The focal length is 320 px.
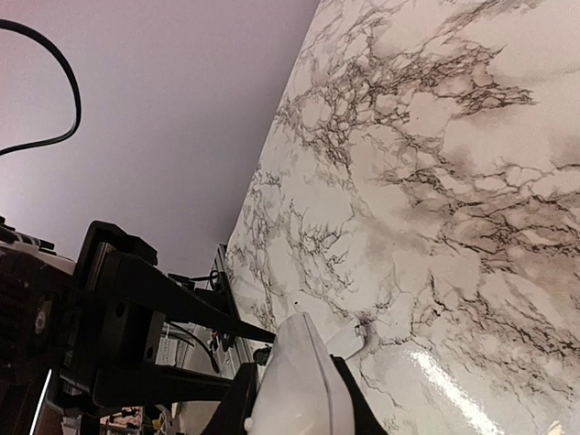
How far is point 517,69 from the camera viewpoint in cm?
15.8

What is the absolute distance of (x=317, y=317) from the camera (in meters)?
0.311

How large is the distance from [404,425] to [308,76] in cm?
52.6

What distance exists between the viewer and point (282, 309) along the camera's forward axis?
385 mm

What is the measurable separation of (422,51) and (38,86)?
0.752 meters

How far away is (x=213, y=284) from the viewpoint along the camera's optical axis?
2.213 feet

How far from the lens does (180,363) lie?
0.942 meters

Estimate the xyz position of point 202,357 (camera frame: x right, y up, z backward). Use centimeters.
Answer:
(-21.1, -33.9, -69.2)

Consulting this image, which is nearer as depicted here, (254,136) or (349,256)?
(349,256)

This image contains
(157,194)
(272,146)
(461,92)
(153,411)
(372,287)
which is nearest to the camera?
(461,92)

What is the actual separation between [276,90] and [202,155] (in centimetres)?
23.0

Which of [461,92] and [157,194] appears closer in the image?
[461,92]

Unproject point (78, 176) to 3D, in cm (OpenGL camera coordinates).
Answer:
(-48.7, 9.4, -61.1)

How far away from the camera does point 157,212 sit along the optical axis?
703mm

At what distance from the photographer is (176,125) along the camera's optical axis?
25.69 inches

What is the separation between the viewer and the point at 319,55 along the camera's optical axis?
0.497 m

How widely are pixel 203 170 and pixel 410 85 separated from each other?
0.540 m

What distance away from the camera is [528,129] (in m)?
0.149

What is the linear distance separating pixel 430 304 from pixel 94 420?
386.2 cm

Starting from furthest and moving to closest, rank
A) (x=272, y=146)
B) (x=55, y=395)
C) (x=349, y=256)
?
1. (x=272, y=146)
2. (x=349, y=256)
3. (x=55, y=395)

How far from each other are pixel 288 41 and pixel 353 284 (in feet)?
2.047

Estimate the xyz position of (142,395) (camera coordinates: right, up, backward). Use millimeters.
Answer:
(-64, -78, -113)

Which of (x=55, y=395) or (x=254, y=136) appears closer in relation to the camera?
(x=55, y=395)
